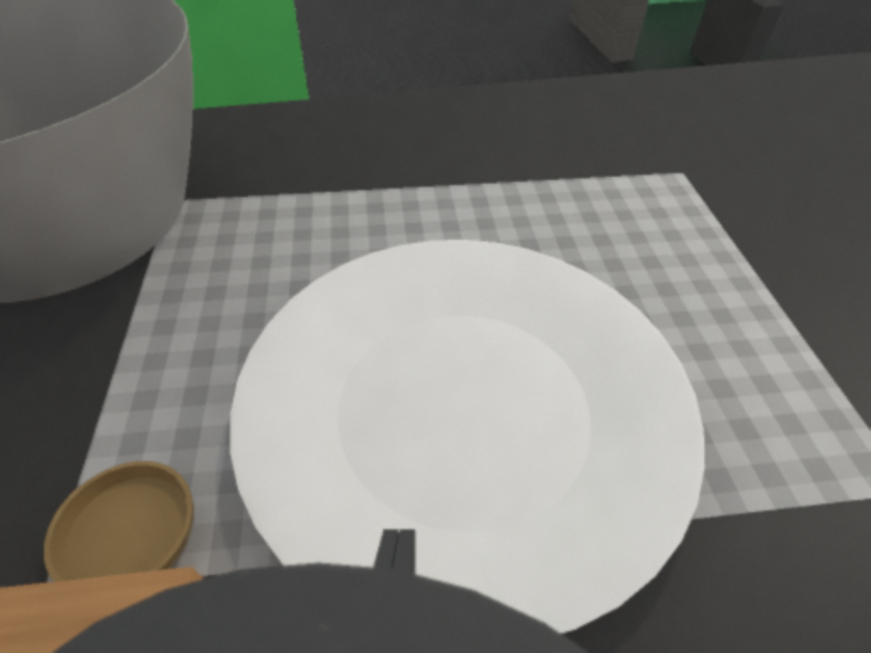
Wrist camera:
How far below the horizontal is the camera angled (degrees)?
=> 49°
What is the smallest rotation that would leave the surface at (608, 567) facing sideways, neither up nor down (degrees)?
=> 66°
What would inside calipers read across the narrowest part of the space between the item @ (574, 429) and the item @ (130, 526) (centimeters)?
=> 2.4 cm
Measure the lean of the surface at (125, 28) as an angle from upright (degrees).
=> 15°
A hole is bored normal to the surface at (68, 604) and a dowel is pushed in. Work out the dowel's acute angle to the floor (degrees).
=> 90°
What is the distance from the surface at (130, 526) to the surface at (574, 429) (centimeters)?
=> 21.8 cm
